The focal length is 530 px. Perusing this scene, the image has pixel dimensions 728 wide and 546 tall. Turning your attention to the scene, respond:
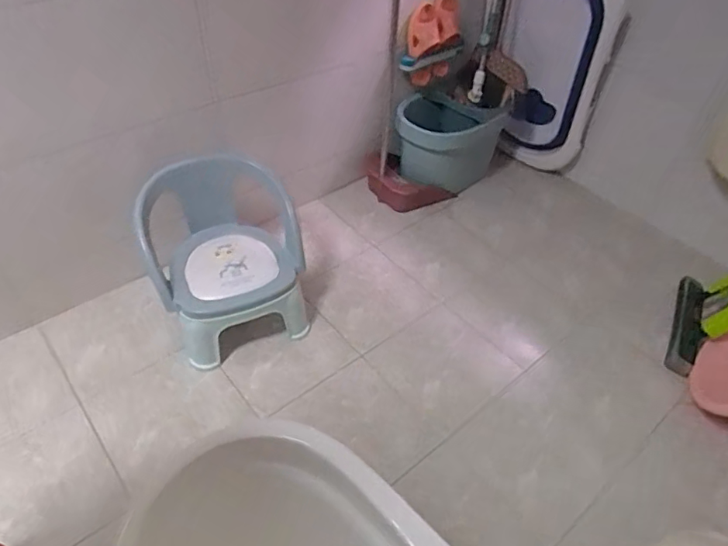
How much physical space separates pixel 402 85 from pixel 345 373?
0.984 metres

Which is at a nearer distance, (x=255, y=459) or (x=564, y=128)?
(x=255, y=459)

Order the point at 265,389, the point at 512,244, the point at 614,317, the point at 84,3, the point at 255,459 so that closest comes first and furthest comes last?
the point at 255,459 → the point at 84,3 → the point at 265,389 → the point at 614,317 → the point at 512,244

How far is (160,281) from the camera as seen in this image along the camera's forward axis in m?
1.253

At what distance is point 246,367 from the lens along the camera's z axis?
1.320m

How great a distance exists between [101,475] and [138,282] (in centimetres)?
51.4

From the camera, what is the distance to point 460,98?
1.712m

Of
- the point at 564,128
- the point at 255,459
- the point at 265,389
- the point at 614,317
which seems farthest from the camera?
the point at 564,128

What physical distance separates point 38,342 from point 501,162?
4.904 feet

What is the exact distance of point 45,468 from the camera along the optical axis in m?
1.135

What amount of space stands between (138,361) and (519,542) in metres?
0.967

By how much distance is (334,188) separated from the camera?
1.864 m

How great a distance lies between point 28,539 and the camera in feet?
3.327

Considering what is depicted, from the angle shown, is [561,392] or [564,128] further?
[564,128]

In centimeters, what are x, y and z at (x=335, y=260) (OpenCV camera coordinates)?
(-8.6, -3.6, 160.1)

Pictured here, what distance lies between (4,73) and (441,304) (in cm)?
116.5

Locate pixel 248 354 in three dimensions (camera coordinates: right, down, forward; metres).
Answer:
(-0.292, 0.207, 1.342)

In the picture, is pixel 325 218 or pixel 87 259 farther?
pixel 325 218

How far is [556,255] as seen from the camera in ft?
5.572

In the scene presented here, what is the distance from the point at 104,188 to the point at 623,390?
57.35 inches

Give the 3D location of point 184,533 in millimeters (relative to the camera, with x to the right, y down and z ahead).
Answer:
(-240, 349, 711)

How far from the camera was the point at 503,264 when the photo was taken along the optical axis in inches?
64.83

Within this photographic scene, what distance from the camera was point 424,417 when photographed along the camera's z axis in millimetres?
1268
